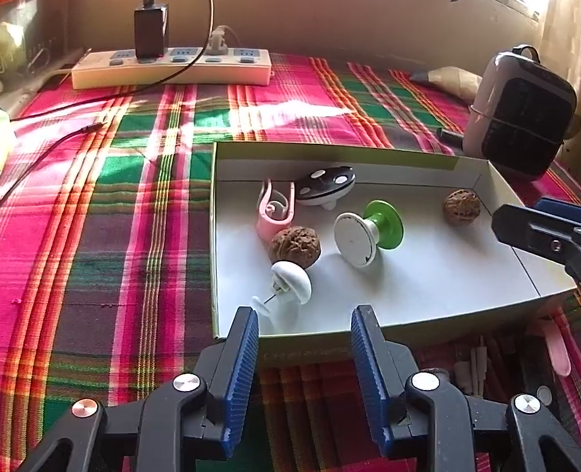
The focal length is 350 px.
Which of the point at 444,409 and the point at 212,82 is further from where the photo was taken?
the point at 212,82

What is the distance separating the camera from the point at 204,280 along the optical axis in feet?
0.630

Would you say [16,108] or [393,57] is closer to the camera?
[16,108]

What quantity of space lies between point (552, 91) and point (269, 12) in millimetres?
445

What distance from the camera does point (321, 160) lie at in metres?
0.250

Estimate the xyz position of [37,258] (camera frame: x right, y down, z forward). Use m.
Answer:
(-0.164, 0.016, 0.180)

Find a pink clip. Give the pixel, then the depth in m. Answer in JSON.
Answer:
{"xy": [273, 212], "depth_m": 0.220}

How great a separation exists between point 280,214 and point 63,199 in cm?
16.3

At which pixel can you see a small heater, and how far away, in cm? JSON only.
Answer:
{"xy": [520, 113], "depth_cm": 27.7}

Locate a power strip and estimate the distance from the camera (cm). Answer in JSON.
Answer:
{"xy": [171, 68], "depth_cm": 35.4}

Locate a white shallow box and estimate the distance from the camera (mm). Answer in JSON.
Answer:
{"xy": [444, 296], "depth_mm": 207}

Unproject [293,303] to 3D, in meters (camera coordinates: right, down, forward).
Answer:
(0.001, 0.037, 0.188)

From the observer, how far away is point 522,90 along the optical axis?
10.31 inches

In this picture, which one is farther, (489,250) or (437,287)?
(489,250)

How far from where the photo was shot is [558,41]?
40.0 cm

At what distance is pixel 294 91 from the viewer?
39.2 cm

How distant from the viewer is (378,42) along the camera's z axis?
1.771ft

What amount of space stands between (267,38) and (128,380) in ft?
1.816

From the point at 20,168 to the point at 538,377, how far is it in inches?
16.10

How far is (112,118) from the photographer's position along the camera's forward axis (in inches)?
11.78

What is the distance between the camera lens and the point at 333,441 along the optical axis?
140mm
